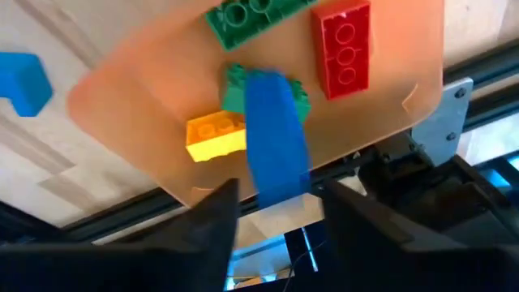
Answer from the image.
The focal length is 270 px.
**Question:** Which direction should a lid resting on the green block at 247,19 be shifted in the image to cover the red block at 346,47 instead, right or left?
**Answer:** Right.

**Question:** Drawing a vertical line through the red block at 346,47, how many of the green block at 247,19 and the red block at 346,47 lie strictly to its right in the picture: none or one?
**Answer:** None.

